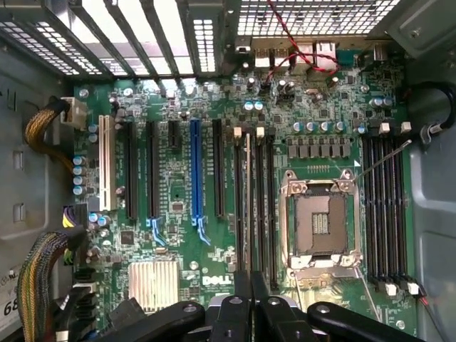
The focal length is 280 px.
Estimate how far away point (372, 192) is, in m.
0.268
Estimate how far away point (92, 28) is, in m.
0.182
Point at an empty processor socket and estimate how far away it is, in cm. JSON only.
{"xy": [318, 225], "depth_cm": 26.7}
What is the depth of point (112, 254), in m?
0.261
